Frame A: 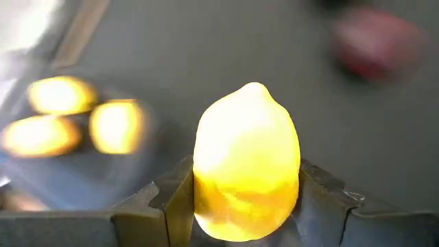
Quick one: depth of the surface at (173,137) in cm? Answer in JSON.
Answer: {"answer_cm": 31.0}
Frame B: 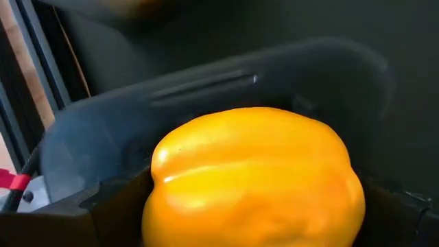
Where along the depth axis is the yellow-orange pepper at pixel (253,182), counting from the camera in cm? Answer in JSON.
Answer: {"answer_cm": 6.6}
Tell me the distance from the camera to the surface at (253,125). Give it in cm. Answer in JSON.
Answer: {"answer_cm": 7.4}
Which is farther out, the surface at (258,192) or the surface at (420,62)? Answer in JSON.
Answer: {"answer": "surface at (420,62)"}
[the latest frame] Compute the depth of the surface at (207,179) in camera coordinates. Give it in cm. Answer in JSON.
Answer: {"answer_cm": 6.9}
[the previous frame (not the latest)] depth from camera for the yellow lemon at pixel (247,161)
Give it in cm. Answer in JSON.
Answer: {"answer_cm": 8.0}
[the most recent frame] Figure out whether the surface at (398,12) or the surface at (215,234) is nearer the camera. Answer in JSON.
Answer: {"answer": "surface at (215,234)"}
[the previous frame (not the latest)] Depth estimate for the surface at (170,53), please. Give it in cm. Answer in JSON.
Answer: {"answer_cm": 32.3}
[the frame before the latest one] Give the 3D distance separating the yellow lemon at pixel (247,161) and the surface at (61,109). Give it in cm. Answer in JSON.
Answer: {"answer_cm": 29.4}
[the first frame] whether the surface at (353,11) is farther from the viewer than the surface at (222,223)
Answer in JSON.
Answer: {"answer": true}
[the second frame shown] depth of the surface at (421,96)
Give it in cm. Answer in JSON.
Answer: {"answer_cm": 14.6}
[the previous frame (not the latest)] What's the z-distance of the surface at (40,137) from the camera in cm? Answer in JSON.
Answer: {"answer_cm": 26.4}
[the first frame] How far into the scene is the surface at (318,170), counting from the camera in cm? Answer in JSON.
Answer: {"answer_cm": 8.7}
